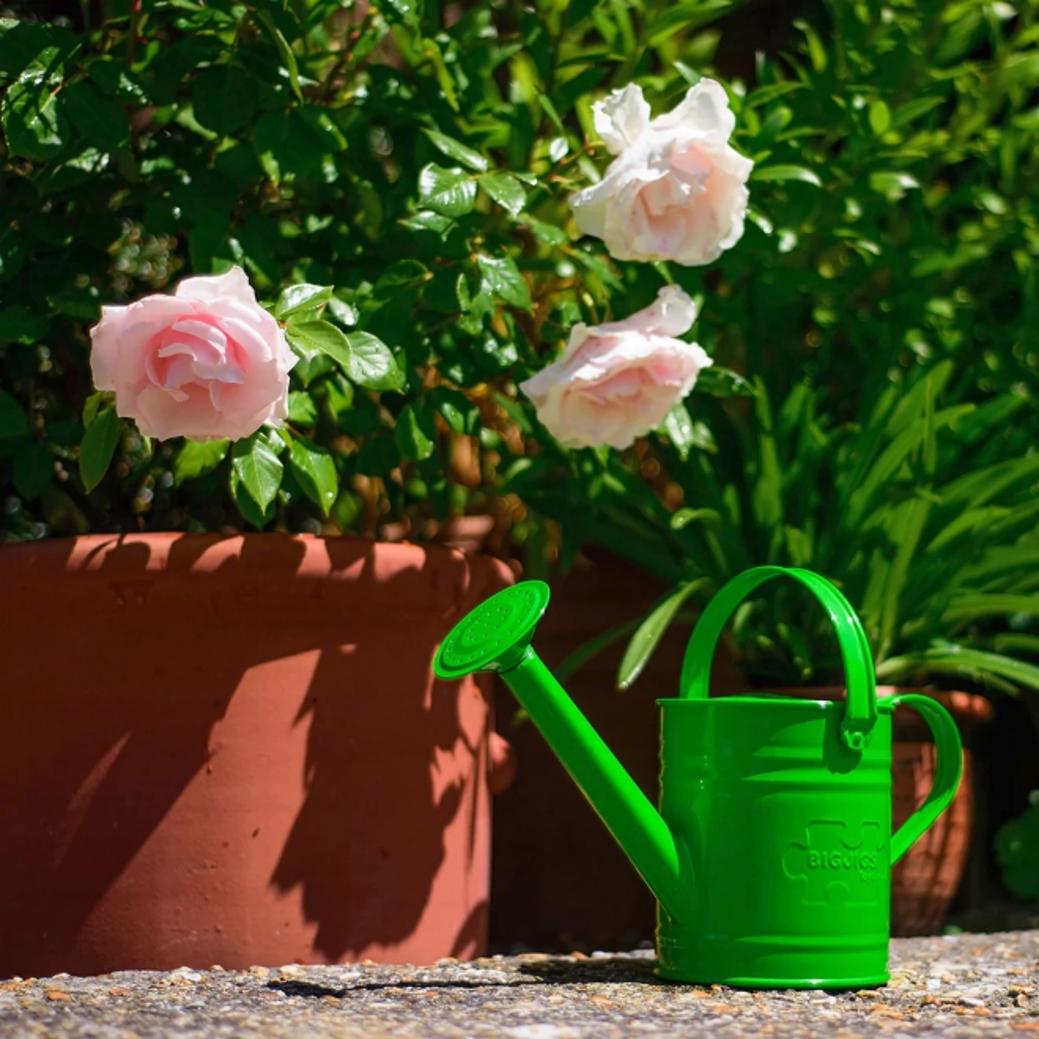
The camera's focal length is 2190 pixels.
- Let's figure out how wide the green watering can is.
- 237 mm
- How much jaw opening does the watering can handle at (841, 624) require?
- 85 mm
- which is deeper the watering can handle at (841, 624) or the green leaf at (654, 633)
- the green leaf
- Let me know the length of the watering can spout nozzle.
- 172 mm
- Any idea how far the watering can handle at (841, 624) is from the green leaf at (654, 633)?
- 192 mm
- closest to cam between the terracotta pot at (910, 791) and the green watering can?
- the green watering can
